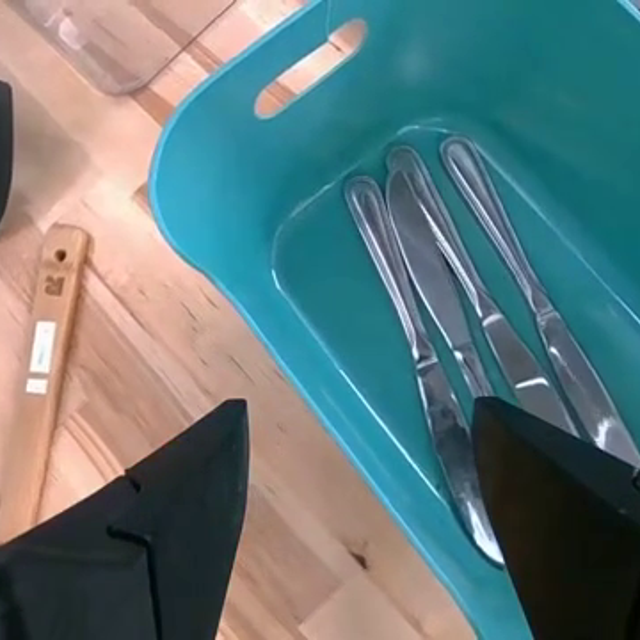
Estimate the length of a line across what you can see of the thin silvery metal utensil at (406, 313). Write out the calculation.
True size ≈ 21.6 cm
Edges: (359, 178), (493, 560)
Size in the image = √((493 − 359)² + (560 − 178)²) = 405 px
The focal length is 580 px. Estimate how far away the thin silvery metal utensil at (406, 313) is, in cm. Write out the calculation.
Depth = focal length × true size / size in the image = 580 × 21.6 / 405 = 30.9 cm
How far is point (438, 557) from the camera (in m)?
0.227
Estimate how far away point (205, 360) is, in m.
0.327
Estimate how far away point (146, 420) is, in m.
0.324
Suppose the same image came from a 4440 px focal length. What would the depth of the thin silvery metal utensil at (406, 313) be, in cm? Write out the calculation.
Depth = focal length × true size / size in the image = 4440 × 21.6 / 405 = 236.8 cm
